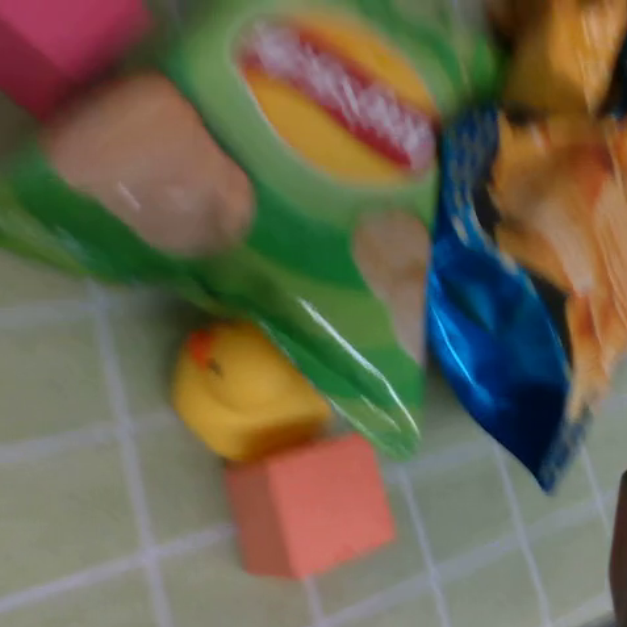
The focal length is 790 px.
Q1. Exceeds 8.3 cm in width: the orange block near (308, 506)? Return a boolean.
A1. False

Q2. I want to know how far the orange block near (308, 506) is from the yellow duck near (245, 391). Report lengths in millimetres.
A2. 39

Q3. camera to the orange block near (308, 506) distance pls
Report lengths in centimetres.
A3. 23.7

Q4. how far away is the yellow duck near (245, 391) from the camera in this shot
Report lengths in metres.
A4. 0.236

